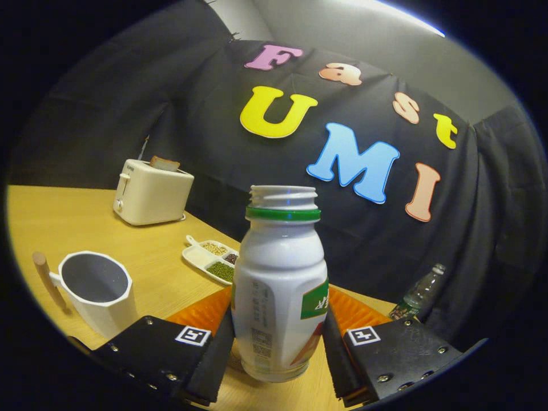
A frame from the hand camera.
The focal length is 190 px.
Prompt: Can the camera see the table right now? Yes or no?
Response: yes

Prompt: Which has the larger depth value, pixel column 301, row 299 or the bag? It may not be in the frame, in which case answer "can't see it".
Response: can't see it

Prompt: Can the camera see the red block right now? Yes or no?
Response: no

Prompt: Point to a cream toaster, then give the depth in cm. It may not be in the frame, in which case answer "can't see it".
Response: column 152, row 192, 41 cm

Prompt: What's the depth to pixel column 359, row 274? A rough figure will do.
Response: Maybe 67 cm.

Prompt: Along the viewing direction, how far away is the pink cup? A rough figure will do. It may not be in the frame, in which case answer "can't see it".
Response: can't see it

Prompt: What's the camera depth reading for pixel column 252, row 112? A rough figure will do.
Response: Estimated at 73 cm.

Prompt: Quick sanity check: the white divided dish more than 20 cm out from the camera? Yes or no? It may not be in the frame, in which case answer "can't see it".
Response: yes

